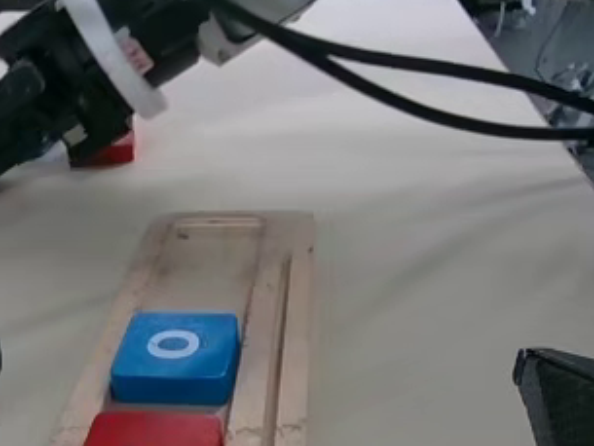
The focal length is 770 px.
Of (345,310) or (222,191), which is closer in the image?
(345,310)

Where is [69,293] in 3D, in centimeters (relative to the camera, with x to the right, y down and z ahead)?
(-7.6, 2.3, 24.8)

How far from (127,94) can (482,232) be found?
0.459ft

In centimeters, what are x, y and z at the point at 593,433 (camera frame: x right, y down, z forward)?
(3.3, 2.3, 8.6)

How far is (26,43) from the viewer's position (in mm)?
295

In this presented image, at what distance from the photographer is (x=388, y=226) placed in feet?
0.94

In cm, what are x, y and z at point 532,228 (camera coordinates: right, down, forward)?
(8.3, 0.3, 28.7)

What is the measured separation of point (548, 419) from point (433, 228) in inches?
7.54

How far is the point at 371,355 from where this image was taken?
21.6cm

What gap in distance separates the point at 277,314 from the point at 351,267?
0.04 metres

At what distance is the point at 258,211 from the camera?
290 mm

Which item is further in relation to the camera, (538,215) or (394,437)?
(538,215)

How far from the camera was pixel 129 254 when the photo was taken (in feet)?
0.89

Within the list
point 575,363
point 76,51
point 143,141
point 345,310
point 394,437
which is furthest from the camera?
point 143,141

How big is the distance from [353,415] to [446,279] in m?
0.08

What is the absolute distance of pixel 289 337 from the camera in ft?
0.70

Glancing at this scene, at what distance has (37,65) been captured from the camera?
0.969 feet

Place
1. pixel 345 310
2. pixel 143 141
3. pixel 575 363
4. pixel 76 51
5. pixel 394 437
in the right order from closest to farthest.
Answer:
pixel 575 363, pixel 394 437, pixel 345 310, pixel 76 51, pixel 143 141

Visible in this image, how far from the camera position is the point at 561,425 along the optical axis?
3.69 inches

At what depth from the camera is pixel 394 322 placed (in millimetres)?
232

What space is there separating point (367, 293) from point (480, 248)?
5.1 cm

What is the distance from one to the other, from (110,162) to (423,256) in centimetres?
15.2

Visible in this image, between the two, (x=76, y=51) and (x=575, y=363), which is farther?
(x=76, y=51)
